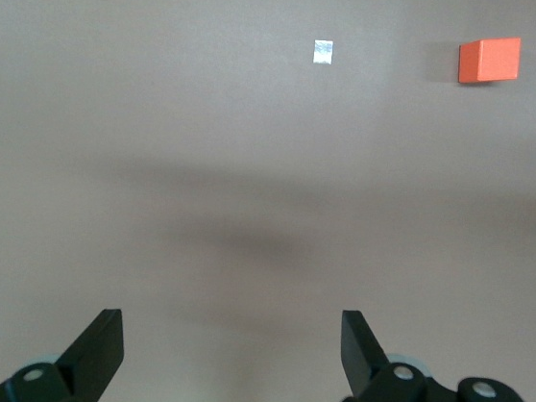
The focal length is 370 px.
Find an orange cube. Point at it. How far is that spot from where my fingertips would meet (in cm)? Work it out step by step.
Where the fingertips would meet: pixel (233, 319), depth ≈ 16.4 cm
Orange cube: pixel (487, 59), depth ≈ 45.4 cm
Ahead = object depth − fingertip depth = 45.4 − 16.4 = 29.0 cm
Right of the fingertips ≈ 29.4 cm
Down from the fingertips ≈ -20.9 cm
Distance = √(ahead² + right² + down²) = √(29.0² + 29.4² + (-20.9)²) = 46.3 cm
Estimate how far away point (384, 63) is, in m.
0.501
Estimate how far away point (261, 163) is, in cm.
52.9
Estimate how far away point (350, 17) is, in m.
0.490
